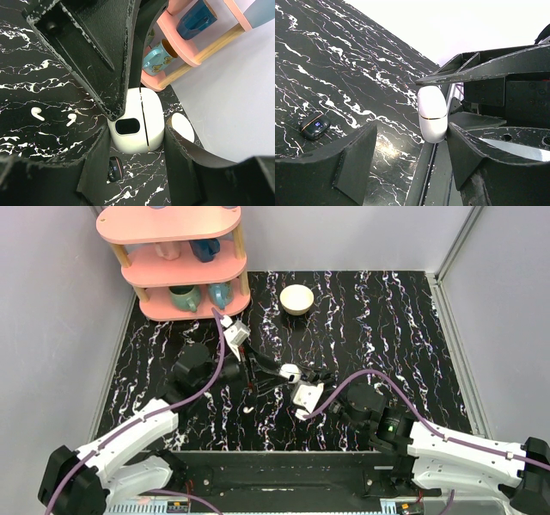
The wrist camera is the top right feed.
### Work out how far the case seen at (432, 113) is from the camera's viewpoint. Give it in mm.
126

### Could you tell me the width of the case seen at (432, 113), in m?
0.023

